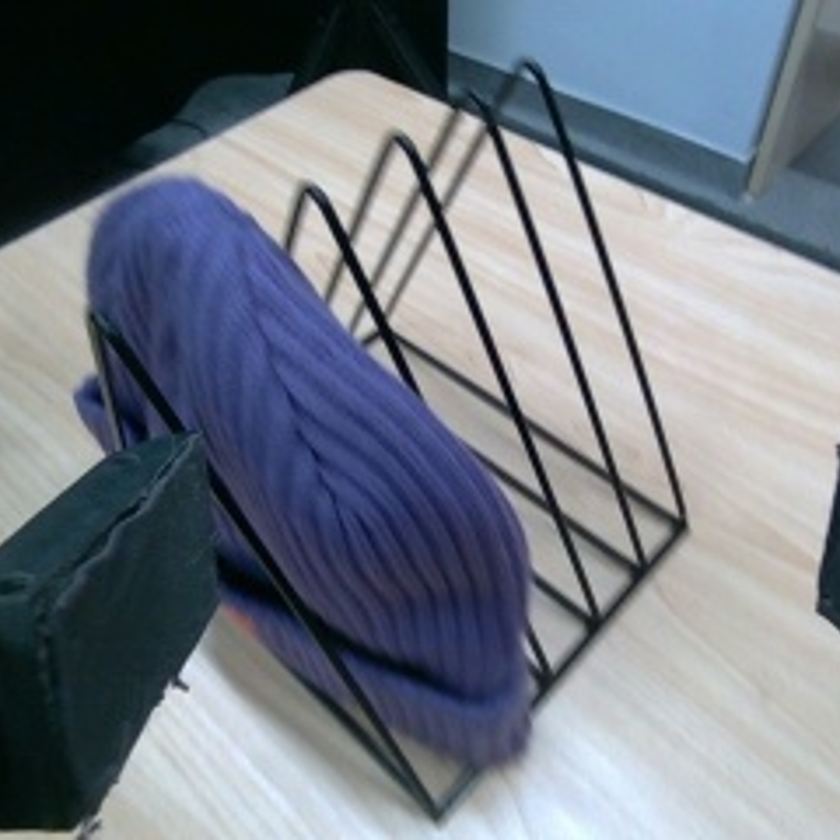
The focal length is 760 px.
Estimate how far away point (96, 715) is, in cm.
6.6
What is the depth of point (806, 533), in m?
0.33
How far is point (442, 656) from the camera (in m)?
0.22
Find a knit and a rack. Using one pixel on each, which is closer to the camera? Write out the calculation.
Knit: pixel (369, 498), depth ~ 18.1 cm
Rack: pixel (593, 491), depth ~ 34.5 cm
Compare the depths: 18.1 < 34.5
Answer: knit
